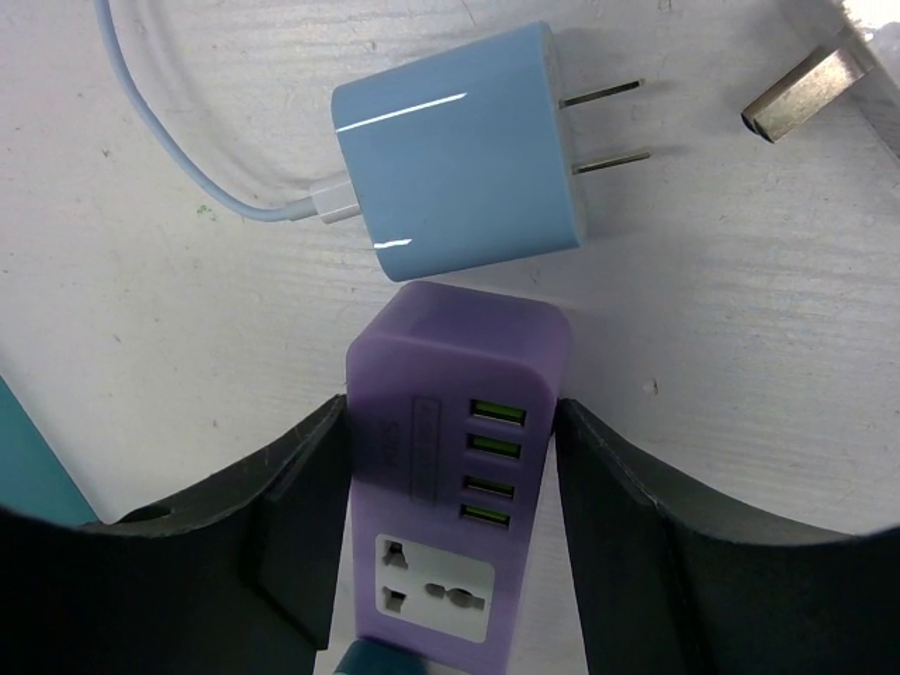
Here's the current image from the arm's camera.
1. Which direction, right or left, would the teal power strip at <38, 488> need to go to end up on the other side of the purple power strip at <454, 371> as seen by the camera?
Right
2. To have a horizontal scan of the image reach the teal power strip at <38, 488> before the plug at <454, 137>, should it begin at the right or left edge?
Left
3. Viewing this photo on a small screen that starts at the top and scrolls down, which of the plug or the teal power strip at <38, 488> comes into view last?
The teal power strip
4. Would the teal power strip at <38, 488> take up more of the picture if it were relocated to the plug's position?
Yes
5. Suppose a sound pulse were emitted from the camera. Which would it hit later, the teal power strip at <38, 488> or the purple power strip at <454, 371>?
The teal power strip
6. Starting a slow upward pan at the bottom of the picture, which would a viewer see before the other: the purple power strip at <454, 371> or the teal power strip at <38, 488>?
The teal power strip
